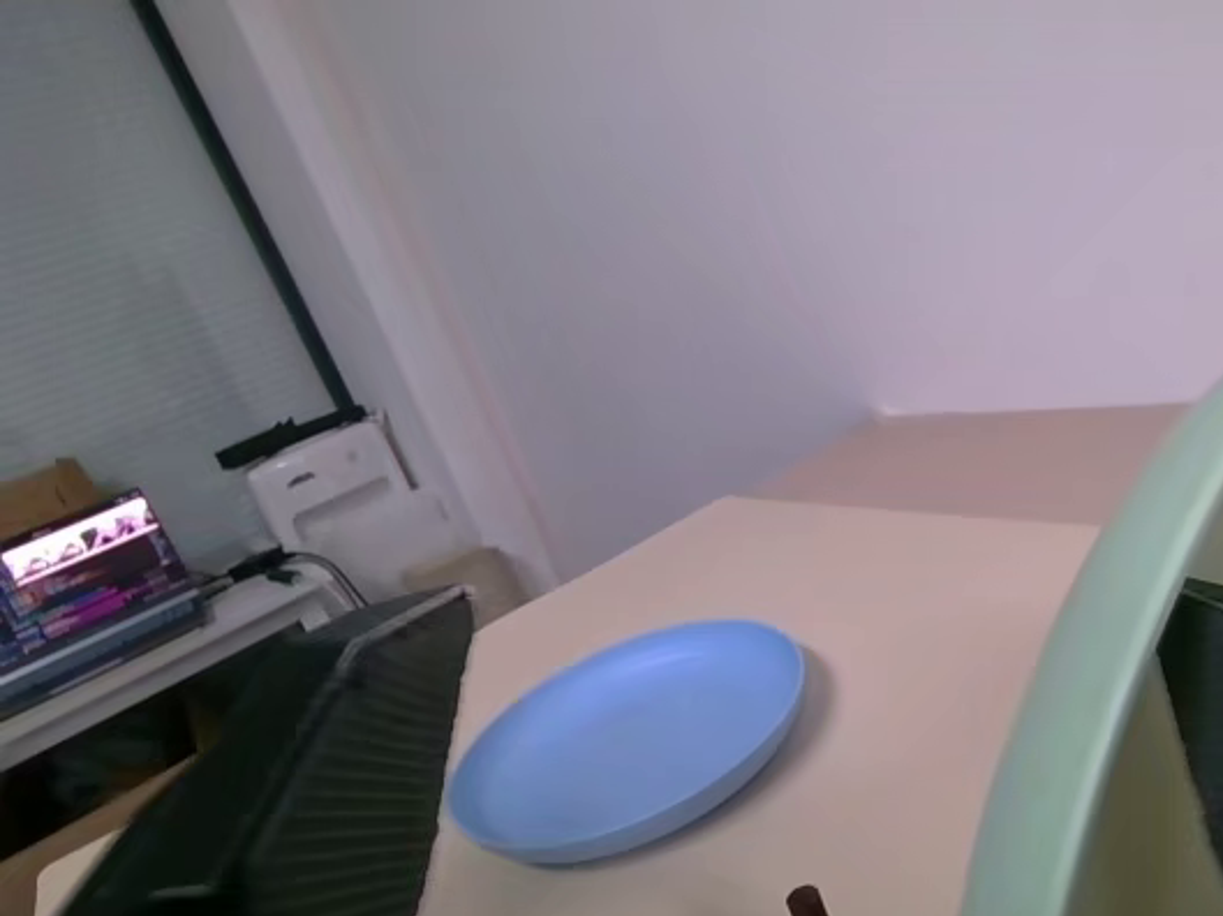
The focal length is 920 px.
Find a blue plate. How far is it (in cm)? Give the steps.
Position in the image: (643, 734)
Edge pixels: (463, 828), (802, 658)
Size in the image = sqrt((802 - 463)^2 + (828 - 658)^2) = 379 px
True size ≈ 18.8 cm
Depth = focal length * true size / size in the image = 920 * 18.8 / 379 = 45.6 cm
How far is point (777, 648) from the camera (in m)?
0.496
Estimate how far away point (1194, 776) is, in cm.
8.5
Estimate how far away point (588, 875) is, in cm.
39.9
